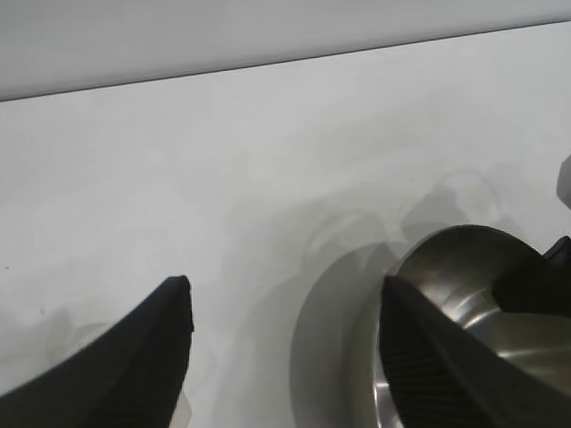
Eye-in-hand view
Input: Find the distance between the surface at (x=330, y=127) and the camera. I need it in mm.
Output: About 453 millimeters
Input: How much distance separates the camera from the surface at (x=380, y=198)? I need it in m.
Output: About 0.451 meters
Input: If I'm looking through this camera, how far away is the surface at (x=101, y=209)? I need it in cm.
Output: About 34.3 centimeters
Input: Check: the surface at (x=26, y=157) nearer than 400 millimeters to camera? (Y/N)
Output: Y
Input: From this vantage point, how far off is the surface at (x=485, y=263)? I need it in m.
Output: About 0.347 meters
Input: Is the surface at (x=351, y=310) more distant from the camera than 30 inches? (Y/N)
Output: N
